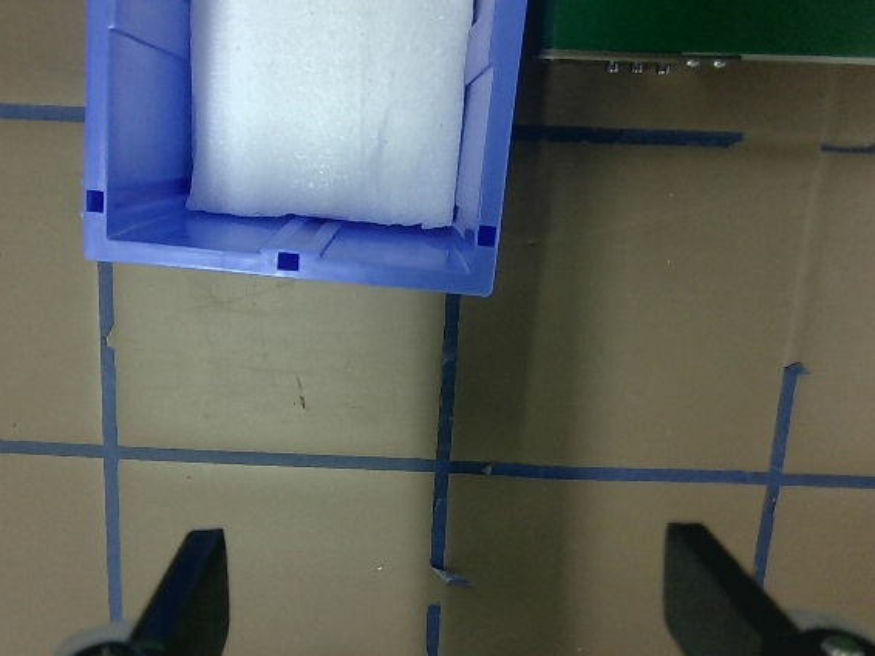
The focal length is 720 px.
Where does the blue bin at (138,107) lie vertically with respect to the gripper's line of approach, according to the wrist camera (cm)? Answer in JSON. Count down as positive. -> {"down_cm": -12.6}
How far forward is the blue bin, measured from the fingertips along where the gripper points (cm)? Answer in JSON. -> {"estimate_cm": 22.8}
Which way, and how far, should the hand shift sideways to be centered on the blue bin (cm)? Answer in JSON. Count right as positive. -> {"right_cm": -14.3}
